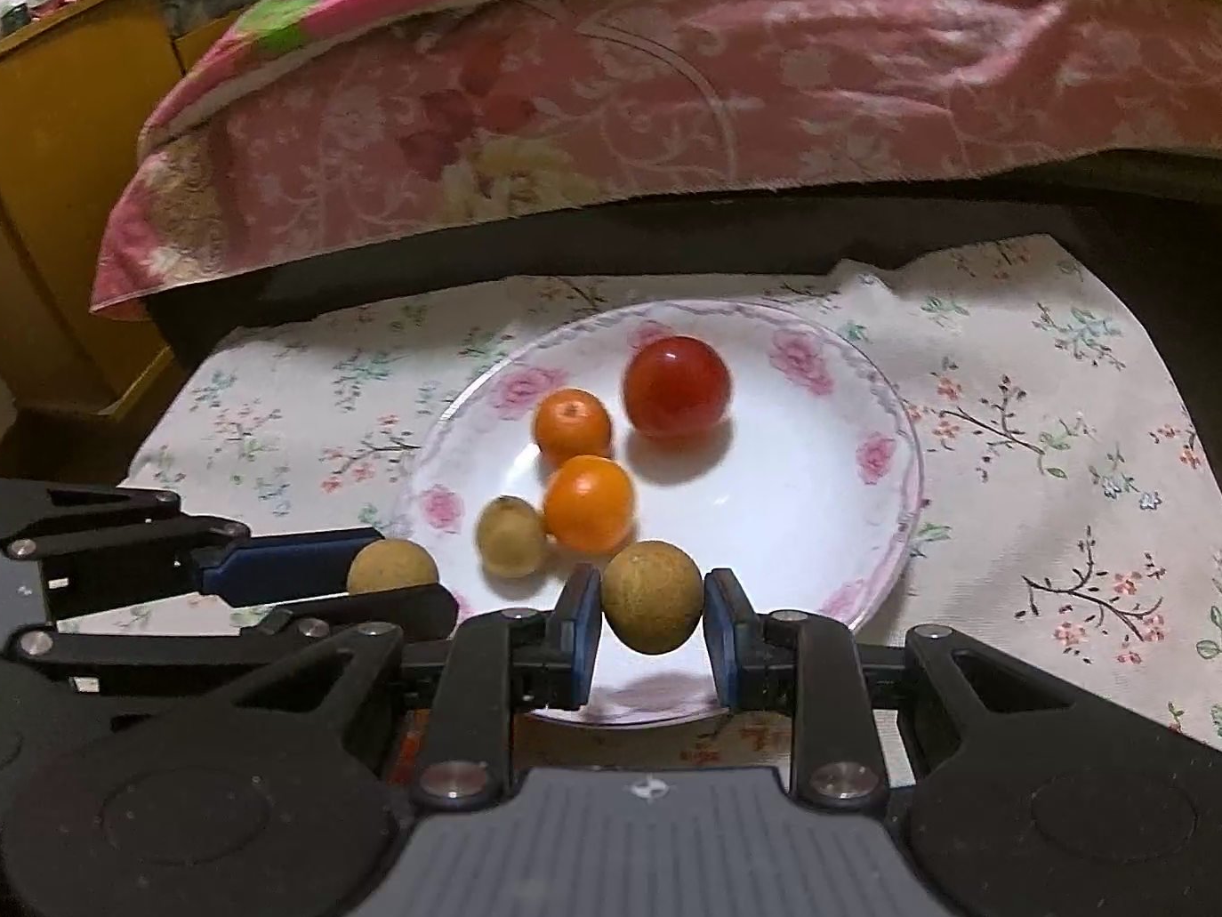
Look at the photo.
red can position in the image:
Not in the image
can see the red tomato:
1
tan longan pixel:
[511, 537]
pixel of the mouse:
Not in the image
pixel of the white floral plate:
[821, 488]
